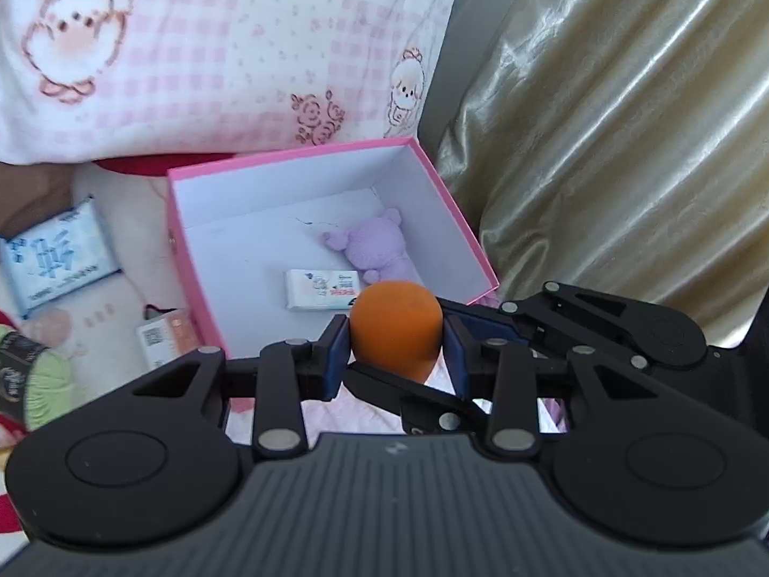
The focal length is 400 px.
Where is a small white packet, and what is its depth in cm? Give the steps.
Position in the image: (321, 289)
Edge pixels: (322, 310), (323, 270)
Apparent size = √((323 - 322)² + (310 - 270)²) = 40 px
Real size ≈ 4.3 cm
Distance = focal length × real size / apparent size = 400 × 4.3 / 40 = 43.0 cm
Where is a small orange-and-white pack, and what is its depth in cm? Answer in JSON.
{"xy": [163, 340], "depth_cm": 30.2}
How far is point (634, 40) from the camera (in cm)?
55.3
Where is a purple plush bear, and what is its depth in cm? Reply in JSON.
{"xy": [375, 249], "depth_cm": 45.7}
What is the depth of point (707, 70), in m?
0.484
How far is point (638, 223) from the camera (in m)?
0.625
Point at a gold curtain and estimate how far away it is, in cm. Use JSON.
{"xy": [647, 115], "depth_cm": 59.8}
